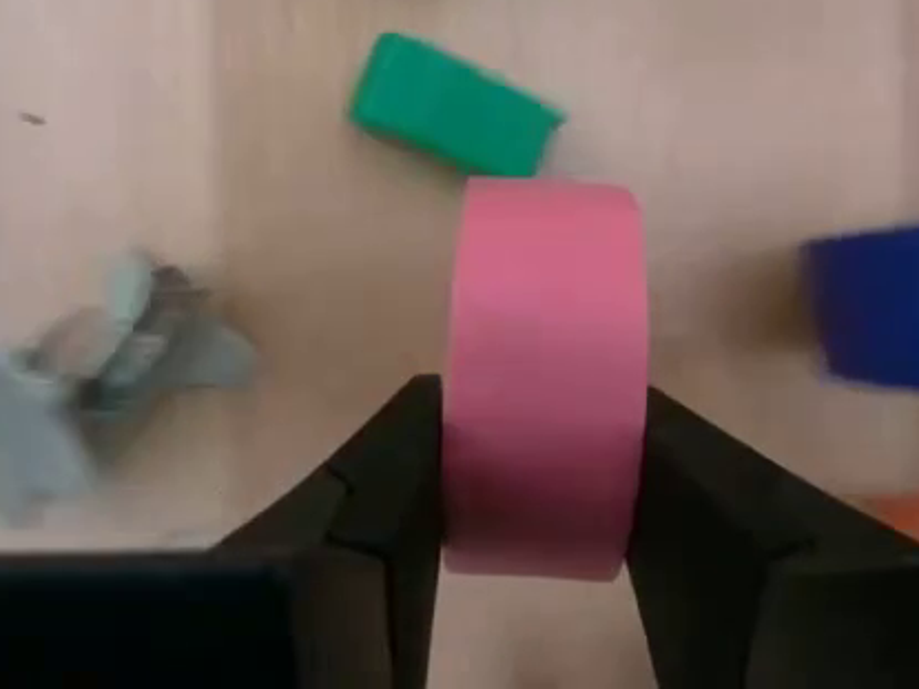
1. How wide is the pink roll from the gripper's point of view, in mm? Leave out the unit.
23
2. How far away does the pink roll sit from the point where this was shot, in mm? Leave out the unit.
84
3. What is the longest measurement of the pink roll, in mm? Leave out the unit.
52
